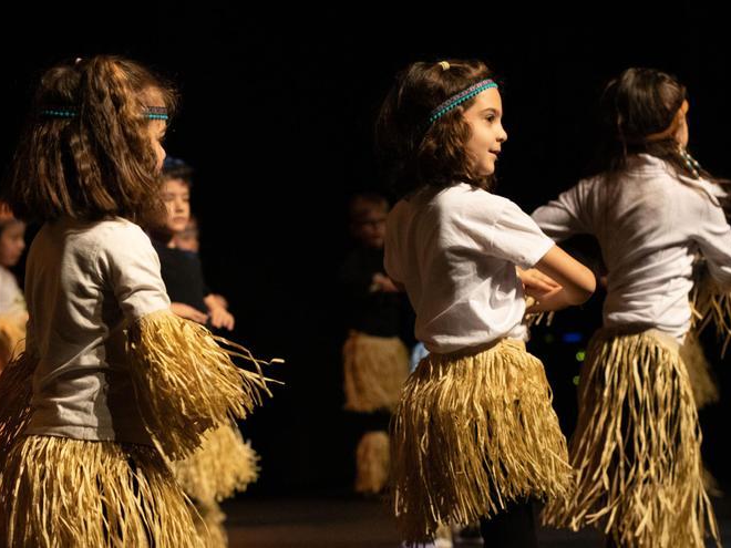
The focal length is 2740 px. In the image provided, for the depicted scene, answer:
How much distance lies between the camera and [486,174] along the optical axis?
490cm

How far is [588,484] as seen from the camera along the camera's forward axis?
6.02 metres

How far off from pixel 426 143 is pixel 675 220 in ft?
4.21

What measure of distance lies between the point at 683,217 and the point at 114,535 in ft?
7.78

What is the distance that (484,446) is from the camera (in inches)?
188

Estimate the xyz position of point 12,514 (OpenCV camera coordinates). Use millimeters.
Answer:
(-515, 351, 4012)

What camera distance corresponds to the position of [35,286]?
13.5 ft

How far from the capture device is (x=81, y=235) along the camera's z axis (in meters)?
3.98

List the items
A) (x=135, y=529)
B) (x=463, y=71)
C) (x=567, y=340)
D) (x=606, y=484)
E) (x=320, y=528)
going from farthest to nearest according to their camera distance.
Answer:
(x=567, y=340)
(x=320, y=528)
(x=606, y=484)
(x=463, y=71)
(x=135, y=529)

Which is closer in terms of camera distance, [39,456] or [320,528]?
[39,456]

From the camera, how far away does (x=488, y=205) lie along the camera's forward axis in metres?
4.76

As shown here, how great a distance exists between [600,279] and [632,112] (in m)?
0.44

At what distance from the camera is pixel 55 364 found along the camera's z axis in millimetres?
4027

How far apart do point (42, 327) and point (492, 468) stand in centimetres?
101

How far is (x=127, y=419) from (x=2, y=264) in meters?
4.85

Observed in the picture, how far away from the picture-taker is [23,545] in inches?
156

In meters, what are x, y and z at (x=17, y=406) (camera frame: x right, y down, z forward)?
(-0.54, 0.21, 4.29)

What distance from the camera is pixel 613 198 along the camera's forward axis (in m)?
6.15

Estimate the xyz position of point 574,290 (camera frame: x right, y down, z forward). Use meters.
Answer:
(0.37, 0.03, 4.90)

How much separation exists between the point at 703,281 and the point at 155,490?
8.92 ft

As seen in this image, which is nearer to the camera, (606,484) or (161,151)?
(161,151)

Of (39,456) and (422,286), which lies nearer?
(39,456)

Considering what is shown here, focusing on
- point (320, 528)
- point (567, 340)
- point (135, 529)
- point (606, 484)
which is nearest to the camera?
point (135, 529)
